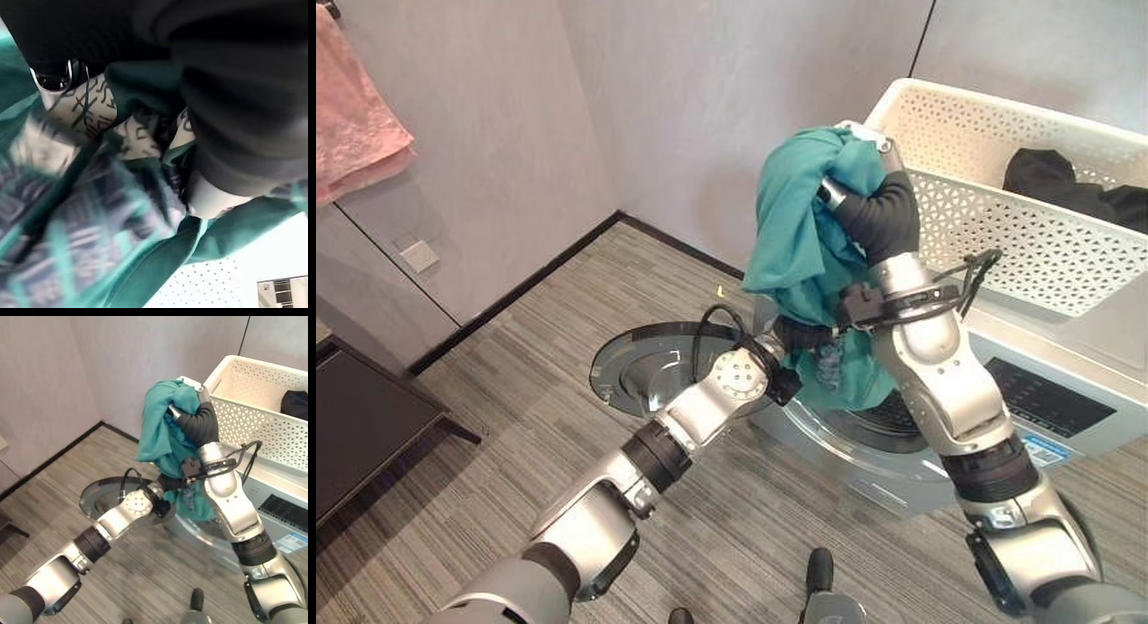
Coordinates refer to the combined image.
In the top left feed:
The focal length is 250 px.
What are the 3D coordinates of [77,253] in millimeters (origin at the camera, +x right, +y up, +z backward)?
(-20, -27, -62)

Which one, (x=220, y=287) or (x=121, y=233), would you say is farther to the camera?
(x=220, y=287)

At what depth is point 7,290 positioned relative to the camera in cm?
5.6

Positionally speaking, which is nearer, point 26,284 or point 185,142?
point 26,284

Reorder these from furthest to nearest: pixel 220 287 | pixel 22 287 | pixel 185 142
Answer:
1. pixel 220 287
2. pixel 185 142
3. pixel 22 287

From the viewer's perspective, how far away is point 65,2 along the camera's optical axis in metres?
0.063

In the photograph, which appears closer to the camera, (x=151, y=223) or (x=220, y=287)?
(x=151, y=223)

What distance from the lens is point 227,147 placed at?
65 millimetres

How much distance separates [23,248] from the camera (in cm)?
6.2

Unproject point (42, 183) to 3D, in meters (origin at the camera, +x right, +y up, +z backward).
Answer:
(-0.037, -0.010, -0.079)

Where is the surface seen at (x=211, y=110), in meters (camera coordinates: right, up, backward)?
(0.013, 0.010, -0.060)

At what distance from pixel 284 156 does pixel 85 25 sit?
0.199 ft

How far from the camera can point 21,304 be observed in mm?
57

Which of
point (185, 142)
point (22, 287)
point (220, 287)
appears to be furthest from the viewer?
point (220, 287)

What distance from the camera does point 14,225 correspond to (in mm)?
68

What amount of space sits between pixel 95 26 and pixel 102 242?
0.058m

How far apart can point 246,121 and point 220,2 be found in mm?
23

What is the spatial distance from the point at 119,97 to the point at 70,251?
5.1 cm

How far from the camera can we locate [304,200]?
77 millimetres

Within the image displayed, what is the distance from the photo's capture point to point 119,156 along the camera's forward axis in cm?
7.5

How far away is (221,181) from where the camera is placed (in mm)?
75

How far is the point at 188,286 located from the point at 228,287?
5.2 cm
